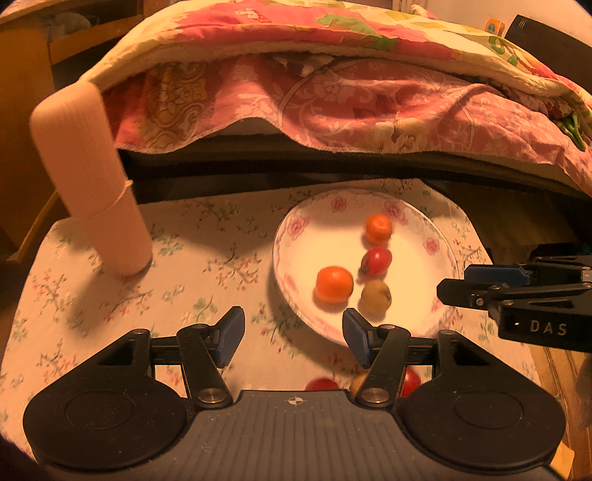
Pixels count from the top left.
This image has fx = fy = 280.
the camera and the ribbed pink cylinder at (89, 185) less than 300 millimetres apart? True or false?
True.

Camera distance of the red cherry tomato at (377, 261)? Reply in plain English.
About 244 millimetres.

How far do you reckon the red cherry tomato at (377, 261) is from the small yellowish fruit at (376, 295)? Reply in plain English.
About 37 millimetres.

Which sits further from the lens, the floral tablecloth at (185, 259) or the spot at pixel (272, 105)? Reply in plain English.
I'd go with the floral tablecloth at (185, 259).

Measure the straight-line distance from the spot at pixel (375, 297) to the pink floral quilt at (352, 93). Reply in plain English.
Looks like 190 millimetres.

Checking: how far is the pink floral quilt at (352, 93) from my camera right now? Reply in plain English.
The camera is 230 millimetres from the pink floral quilt at (352, 93).

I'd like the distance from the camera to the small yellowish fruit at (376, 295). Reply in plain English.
I'd say 221 millimetres.

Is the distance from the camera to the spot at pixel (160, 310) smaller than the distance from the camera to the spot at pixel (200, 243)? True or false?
True.

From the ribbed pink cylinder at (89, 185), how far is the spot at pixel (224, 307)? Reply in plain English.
Approximately 153 millimetres.

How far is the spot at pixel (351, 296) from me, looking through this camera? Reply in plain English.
246 millimetres from the camera.

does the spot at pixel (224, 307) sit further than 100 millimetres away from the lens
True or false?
True.

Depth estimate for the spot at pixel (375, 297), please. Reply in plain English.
220 millimetres.

